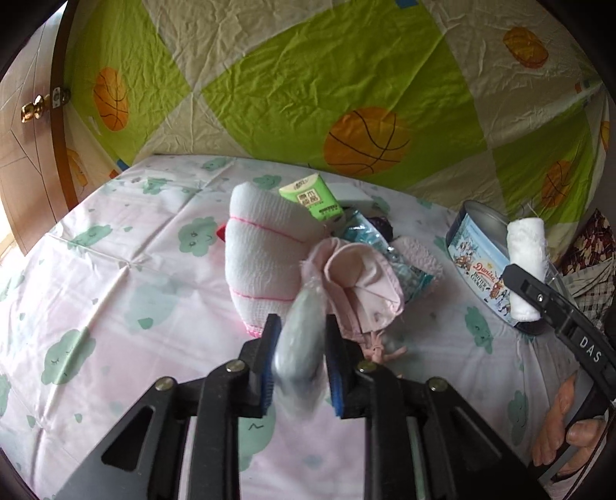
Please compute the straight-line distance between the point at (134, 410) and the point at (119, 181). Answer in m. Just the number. 0.421
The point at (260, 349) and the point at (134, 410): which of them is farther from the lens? point at (260, 349)
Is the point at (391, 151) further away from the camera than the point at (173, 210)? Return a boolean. true
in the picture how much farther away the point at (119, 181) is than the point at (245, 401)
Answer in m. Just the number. 0.243
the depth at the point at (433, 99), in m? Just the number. 0.277
